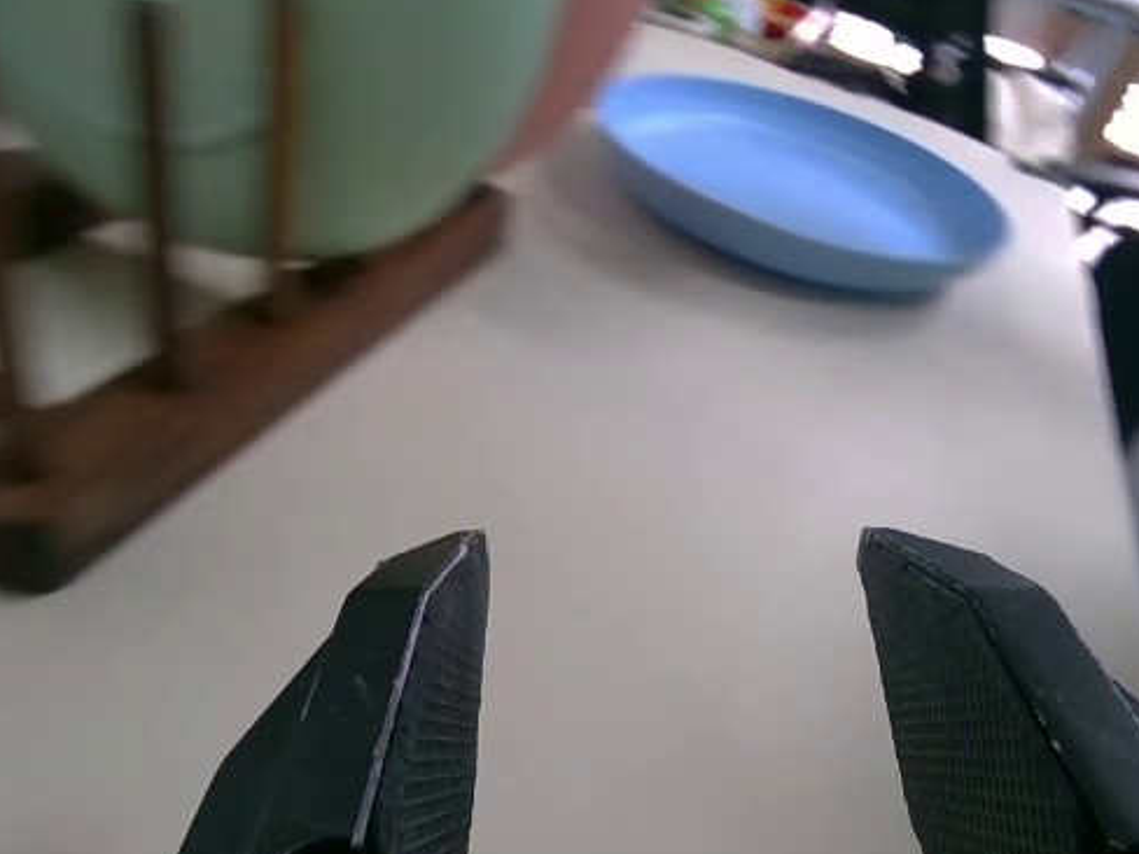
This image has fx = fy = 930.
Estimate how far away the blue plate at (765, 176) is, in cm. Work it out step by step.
Real span ≈ 19.0 cm
Edge pixels: (603, 123), (991, 252)
Span in the image = √((991 - 603)² + (252 - 123)²) = 409 px
Distance from the camera = focal length × real span / span in the image = 930 × 19.0 / 409 = 43.2 cm
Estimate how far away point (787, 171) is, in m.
0.482
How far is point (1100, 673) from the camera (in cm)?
6.9
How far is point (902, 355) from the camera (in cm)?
35.4
